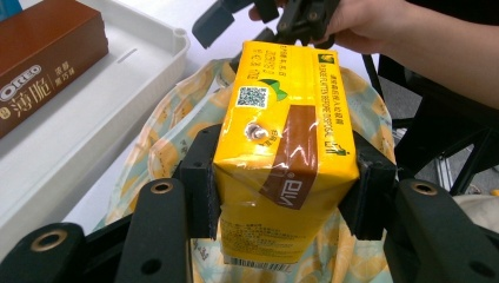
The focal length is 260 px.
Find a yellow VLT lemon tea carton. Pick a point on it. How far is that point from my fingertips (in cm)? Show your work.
Where the fingertips would meet: at (272, 146), depth ≈ 11.2 cm
Yellow VLT lemon tea carton: at (286, 171), depth ≈ 7.2 cm
Forward = object depth - fingertip depth = 7.2 - 11.2 = -4.0 cm
Right of the fingertips ≈ 0.1 cm
Down from the fingertips ≈ 0.7 cm
Straight-line distance = √(forward² + right² + down²) = √((-4.0)² + 0.1² + 0.7²) = 4.1 cm
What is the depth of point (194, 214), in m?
0.079
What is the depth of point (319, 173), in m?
0.073
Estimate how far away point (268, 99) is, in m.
0.086
